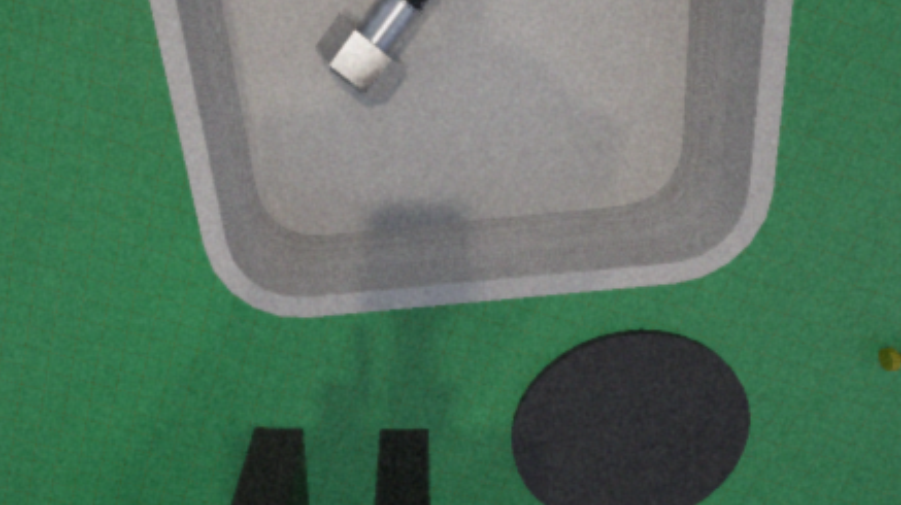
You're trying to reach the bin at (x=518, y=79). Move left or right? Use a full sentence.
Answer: Relative to the gripper, the bin is on the right.
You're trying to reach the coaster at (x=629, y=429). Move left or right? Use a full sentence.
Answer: Relative to the gripper, the coaster is on the right.
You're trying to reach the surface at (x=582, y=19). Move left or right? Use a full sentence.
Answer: Relative to the gripper, the surface at (x=582, y=19) is on the right.
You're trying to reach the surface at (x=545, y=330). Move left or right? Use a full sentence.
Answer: Relative to the gripper, the surface at (x=545, y=330) is on the right.
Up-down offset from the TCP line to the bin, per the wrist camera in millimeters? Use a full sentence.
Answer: From the hand camera's perspective, the bin is offset from the gripper centerline by 19 mm up.
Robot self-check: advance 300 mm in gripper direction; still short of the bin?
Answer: No
